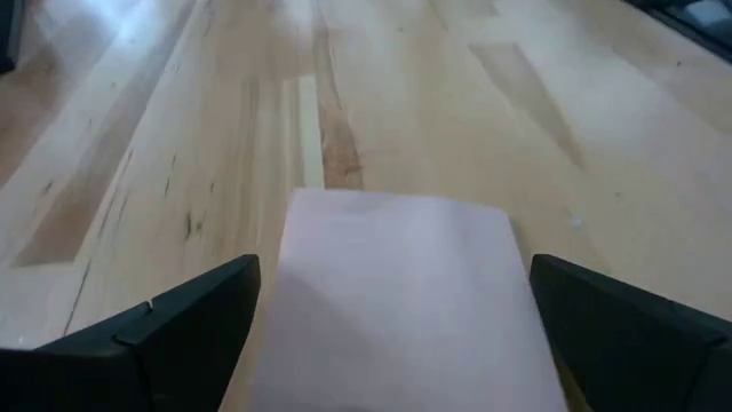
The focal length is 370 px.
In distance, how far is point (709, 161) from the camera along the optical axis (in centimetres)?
15.5

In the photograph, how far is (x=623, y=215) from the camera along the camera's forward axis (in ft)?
0.450

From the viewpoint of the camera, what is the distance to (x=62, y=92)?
0.206 m

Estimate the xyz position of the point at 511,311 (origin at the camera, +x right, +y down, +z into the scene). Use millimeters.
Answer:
(42, 30, 109)

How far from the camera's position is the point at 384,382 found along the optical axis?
0.314 feet

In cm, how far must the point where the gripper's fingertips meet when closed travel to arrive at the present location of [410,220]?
2.9

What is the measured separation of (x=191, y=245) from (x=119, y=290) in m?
0.026

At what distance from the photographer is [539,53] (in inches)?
8.80

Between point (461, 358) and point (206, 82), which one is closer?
point (461, 358)

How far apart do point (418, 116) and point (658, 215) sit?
107mm

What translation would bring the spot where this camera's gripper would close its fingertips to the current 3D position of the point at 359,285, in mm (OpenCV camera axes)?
(-13, 5, 6)

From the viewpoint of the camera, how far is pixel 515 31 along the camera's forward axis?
244 millimetres

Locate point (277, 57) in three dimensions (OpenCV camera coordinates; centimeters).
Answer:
(-5.6, -9.3, 22.7)

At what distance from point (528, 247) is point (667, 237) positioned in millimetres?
50

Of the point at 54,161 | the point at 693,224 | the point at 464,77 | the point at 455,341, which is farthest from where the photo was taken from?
the point at 464,77

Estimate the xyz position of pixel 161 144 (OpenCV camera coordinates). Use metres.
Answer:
(-0.096, -0.030, 0.172)

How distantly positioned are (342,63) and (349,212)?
120 mm

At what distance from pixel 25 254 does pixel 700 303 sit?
0.743ft

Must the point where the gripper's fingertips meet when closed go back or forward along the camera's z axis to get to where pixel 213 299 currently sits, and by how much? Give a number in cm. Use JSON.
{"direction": "back", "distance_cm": 3.0}

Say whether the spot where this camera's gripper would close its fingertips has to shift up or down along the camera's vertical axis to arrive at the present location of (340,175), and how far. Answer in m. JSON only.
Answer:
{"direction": "up", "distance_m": 0.033}

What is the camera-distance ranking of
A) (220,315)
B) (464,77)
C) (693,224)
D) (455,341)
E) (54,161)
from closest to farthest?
(220,315) < (455,341) < (693,224) < (54,161) < (464,77)

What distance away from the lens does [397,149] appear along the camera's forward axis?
16.5 cm

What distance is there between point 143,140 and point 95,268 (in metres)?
0.073

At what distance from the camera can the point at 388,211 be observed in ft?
0.451

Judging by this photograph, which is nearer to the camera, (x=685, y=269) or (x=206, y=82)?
(x=685, y=269)

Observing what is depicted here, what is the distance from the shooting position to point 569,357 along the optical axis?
92 millimetres

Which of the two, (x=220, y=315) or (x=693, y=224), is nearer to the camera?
(x=220, y=315)
